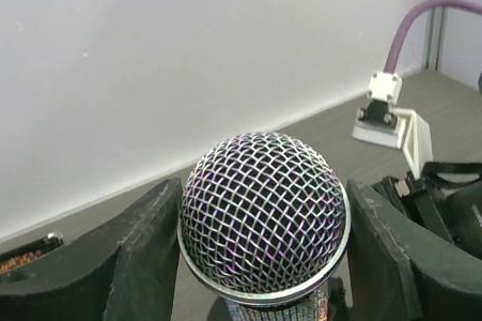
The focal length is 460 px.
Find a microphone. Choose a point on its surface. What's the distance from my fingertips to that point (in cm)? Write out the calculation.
Where the fingertips would meet: at (259, 191), depth ≈ 14.9 cm
Microphone: at (264, 217), depth ≈ 11.7 cm
Ahead = object depth - fingertip depth = 11.7 - 14.9 = -3.2 cm
Right of the fingertips ≈ 0.2 cm
Down from the fingertips ≈ 0.3 cm
Total distance = √(ahead² + right² + down²) = √((-3.2)² + 0.2² + 0.3²) = 3.2 cm
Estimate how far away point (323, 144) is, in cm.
80.9
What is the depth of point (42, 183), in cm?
70.5
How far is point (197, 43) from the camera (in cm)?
73.3
